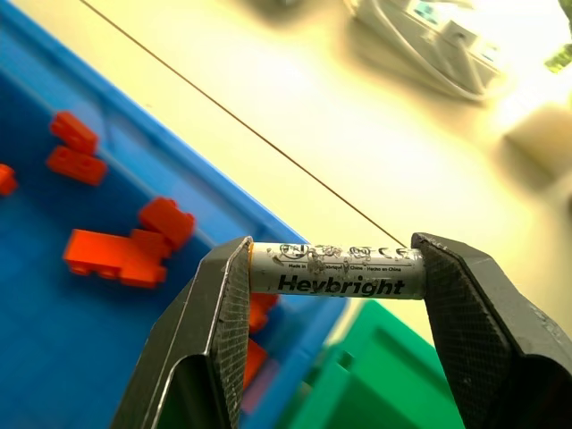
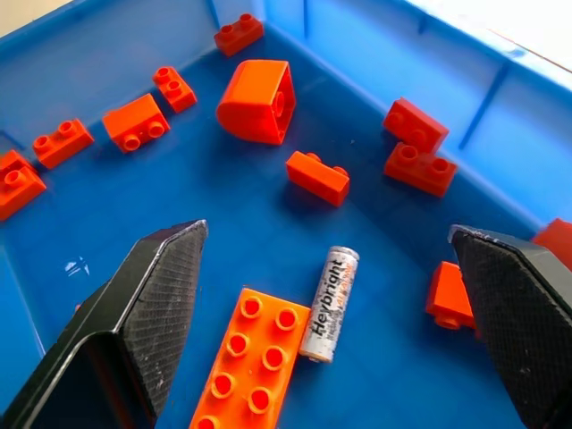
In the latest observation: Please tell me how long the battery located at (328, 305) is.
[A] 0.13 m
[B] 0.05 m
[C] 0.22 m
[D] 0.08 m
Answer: B
